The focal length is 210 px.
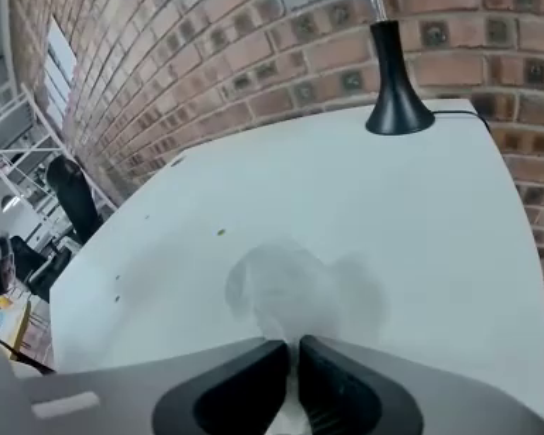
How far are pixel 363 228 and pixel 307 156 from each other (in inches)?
6.43

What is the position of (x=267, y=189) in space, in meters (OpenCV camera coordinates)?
(-0.005, -0.034, 0.260)

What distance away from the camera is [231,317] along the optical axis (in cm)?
14.6

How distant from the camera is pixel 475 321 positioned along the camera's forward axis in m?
0.075

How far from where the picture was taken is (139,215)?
422 millimetres

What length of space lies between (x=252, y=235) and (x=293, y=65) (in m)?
0.367

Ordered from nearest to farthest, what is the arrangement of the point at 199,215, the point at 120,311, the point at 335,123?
the point at 120,311 < the point at 199,215 < the point at 335,123

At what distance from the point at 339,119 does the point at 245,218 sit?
25.6 cm

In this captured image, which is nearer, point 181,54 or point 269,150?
point 269,150

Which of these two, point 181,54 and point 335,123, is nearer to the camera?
point 335,123

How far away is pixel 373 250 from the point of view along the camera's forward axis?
13.7 cm

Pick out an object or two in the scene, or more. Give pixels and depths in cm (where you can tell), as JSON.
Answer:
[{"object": "tissue", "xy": [288, 283]}, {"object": "white-shaded lamp", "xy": [383, 17]}, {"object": "white desk", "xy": [433, 229], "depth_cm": 12.6}]

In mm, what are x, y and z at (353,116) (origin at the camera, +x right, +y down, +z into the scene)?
(139, -178, 338)

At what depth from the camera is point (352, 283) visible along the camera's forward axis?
0.415ft

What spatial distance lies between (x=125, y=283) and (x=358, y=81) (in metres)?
0.492

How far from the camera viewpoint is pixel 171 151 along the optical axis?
0.808 metres

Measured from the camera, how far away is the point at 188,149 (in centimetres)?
71.4

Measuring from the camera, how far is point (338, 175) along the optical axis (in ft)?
0.729
